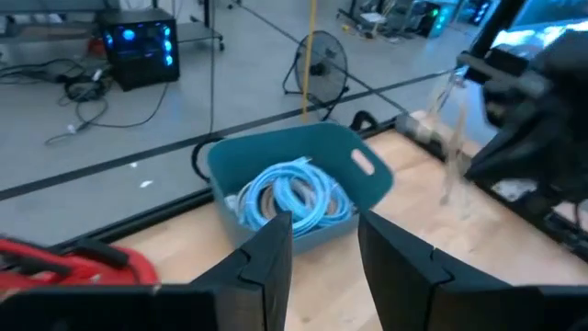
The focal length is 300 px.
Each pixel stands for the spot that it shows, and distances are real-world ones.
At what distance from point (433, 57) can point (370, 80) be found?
1.561 m

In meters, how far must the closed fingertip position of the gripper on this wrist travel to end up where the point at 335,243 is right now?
0.418

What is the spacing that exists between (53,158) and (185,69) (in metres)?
1.330

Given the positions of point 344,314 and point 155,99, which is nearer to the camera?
point 344,314

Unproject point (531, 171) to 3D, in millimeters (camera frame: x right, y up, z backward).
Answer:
(209, -3, -262)

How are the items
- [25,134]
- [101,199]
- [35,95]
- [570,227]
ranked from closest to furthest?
1. [570,227]
2. [101,199]
3. [25,134]
4. [35,95]

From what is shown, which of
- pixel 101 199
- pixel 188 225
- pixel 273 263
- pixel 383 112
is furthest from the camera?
pixel 383 112

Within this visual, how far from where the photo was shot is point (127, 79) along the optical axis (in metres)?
2.187

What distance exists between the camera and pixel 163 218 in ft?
1.558

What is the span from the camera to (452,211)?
617 millimetres

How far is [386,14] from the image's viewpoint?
464.2cm

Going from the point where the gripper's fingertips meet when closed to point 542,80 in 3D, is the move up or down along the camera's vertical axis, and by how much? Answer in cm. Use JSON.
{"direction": "up", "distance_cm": 9.8}

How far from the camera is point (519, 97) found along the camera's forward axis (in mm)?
294

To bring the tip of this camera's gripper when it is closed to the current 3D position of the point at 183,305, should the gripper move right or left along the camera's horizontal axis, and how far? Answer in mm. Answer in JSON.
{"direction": "left", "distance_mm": 24}

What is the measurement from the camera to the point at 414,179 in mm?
675

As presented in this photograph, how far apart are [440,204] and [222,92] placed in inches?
84.15

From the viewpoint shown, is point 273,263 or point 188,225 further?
point 188,225

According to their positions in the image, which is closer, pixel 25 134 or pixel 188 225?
pixel 188 225

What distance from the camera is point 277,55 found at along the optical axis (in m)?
3.179

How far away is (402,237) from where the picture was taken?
0.082 m

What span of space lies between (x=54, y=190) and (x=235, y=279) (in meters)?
1.829

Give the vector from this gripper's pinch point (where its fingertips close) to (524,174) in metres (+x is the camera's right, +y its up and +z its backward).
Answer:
(0.195, 0.014, -0.155)

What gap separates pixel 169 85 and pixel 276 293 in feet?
8.498

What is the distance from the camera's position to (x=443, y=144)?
78.7 cm

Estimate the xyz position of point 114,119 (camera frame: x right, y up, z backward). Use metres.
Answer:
(-1.194, 0.324, -1.934)

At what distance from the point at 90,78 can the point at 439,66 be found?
389.1cm

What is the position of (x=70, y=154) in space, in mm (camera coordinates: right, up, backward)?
(-1268, 81, -1650)
